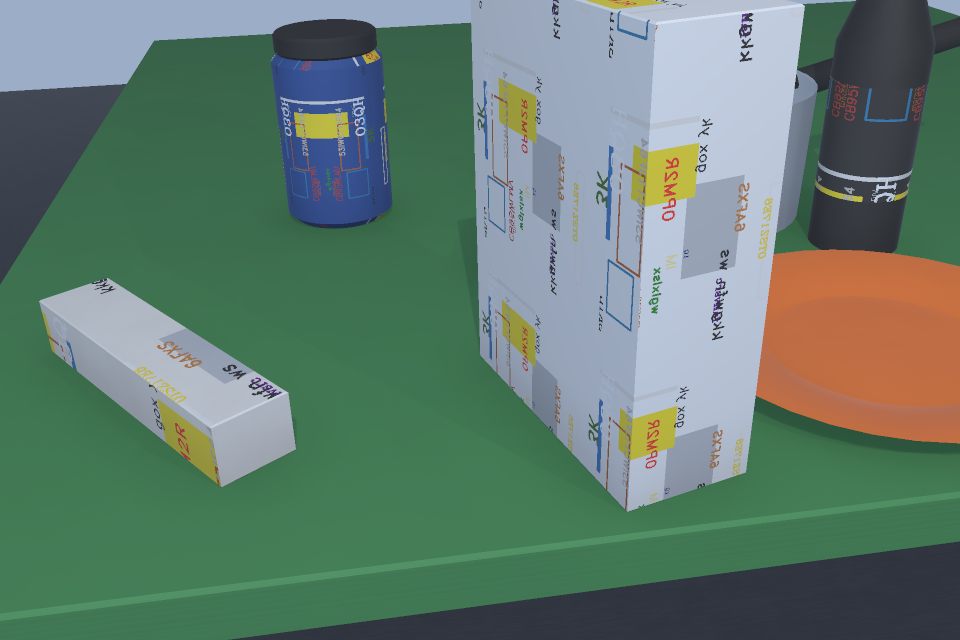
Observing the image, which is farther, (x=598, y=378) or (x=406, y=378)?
(x=406, y=378)

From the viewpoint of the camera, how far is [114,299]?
559 millimetres

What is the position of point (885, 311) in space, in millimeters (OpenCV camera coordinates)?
(243, -5, 589)

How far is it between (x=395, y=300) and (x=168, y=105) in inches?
21.85

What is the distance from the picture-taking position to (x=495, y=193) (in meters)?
0.491

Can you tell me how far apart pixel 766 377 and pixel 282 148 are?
15.60 inches

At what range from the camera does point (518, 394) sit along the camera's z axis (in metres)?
0.520

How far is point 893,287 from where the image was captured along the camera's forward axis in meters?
0.609

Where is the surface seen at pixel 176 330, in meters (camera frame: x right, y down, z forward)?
(-0.162, 0.006, 0.524)

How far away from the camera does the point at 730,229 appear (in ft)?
1.279

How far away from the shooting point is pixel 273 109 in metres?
1.029

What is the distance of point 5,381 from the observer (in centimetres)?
54.8

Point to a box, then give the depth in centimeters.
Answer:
(171,380), 47.8 centimeters

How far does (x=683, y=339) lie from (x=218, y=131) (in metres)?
0.683

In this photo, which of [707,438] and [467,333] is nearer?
[707,438]

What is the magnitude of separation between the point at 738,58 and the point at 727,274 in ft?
0.288

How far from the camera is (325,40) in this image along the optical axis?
2.195ft

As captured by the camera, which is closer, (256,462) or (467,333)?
(256,462)
